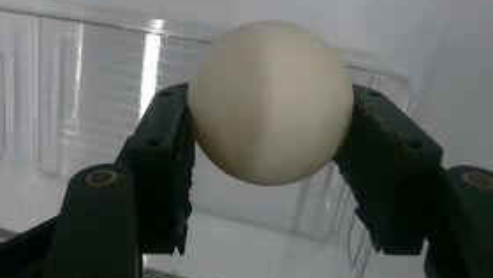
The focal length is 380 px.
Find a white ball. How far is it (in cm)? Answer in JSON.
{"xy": [270, 102], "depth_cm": 7.0}
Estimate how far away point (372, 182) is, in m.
0.068
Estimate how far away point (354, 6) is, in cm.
24.2
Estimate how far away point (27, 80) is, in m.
0.300
